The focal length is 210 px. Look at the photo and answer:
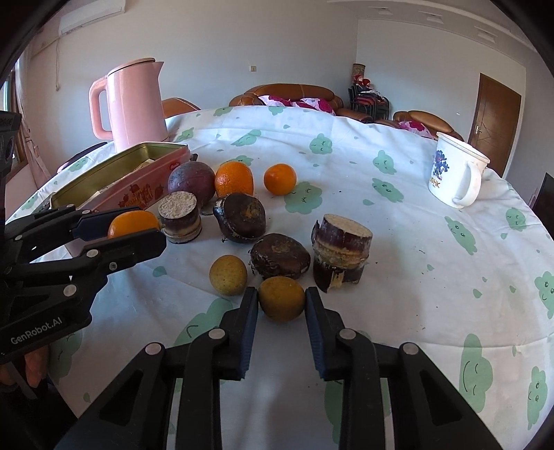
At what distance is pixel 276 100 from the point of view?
7.021ft

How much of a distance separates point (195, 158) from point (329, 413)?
25.2 centimetres

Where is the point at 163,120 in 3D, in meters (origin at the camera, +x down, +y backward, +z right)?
(-0.273, -0.384, -0.269)

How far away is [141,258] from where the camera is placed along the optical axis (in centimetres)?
10.2

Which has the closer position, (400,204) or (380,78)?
(400,204)

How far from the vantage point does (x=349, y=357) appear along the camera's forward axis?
0.217ft

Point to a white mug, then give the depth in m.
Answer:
(455, 175), 0.213 m

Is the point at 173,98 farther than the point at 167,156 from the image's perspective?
Yes

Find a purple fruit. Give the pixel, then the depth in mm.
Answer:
[190,180], 180 mm

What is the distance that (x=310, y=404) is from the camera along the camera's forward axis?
0.085 m

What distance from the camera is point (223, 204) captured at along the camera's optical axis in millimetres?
156

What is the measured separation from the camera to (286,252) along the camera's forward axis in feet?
0.443

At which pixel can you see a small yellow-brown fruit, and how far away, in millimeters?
(281, 298), 107 millimeters

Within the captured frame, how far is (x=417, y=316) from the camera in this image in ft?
0.394

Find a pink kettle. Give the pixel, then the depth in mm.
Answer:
(133, 102), 296 mm

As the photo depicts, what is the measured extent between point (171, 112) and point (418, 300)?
5.072ft

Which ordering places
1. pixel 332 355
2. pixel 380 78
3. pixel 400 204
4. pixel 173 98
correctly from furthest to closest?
1. pixel 380 78
2. pixel 173 98
3. pixel 400 204
4. pixel 332 355

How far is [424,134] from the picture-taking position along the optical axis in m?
2.332

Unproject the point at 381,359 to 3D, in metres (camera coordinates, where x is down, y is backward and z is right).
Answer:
(0.046, -0.064, 0.038)

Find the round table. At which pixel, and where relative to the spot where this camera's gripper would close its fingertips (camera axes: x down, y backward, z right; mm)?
(432, 294), offset (8, -4, 121)

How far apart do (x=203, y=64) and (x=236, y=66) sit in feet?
1.537

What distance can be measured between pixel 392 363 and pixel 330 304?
0.072 m
